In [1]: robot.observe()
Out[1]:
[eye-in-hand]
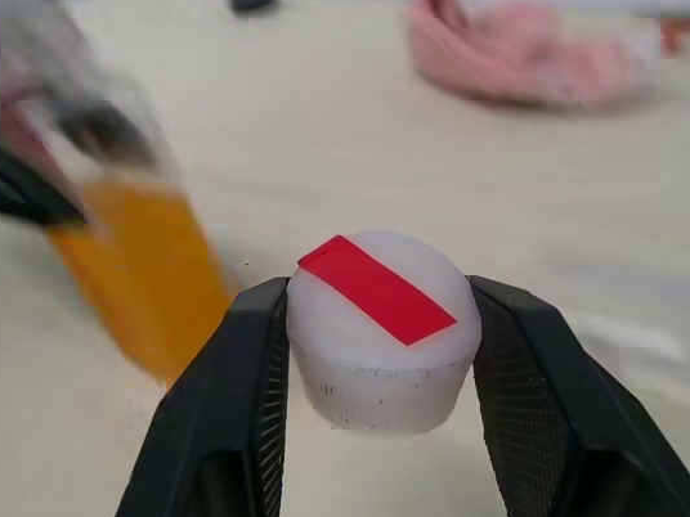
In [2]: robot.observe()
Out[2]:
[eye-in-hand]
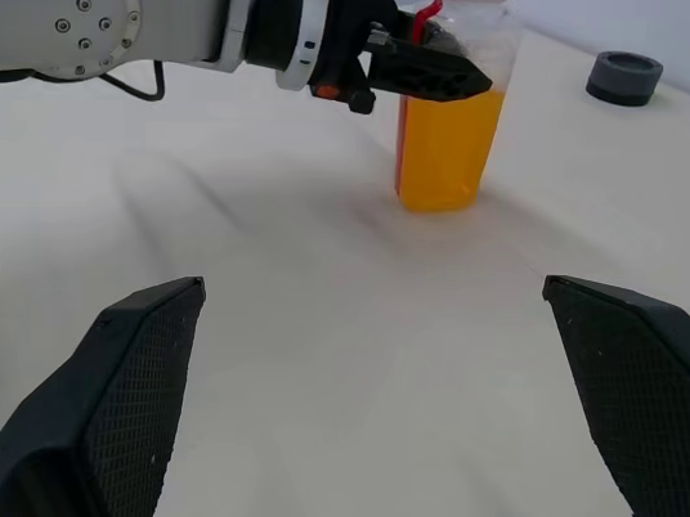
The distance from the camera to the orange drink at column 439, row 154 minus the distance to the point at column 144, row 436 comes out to 10.0 inches.
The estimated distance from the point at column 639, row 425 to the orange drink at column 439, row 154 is 10.4 inches.
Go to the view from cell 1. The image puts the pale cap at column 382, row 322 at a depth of 3.2 inches.
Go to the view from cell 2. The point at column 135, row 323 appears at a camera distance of 2.9 inches.
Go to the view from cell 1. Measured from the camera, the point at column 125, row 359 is 9.8 inches away.
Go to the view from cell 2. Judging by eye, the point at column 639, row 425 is 3.0 inches from the camera.
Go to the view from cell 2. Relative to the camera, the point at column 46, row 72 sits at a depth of 8.4 inches.
